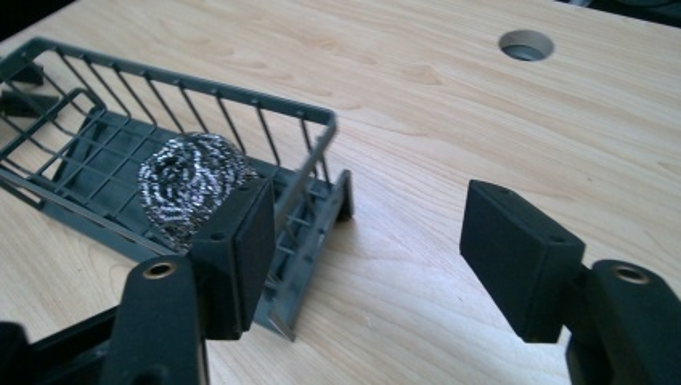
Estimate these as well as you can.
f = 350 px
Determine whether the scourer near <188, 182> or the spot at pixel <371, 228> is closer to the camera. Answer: The scourer near <188, 182>.
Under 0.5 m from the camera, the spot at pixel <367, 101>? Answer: Yes.
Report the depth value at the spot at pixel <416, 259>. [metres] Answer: Around 0.228 m.
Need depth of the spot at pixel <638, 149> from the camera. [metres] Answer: Around 0.254 m.
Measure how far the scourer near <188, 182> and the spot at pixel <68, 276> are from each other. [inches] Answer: Around 6.5 in.
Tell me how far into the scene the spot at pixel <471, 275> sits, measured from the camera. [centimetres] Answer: Around 21.9 cm.
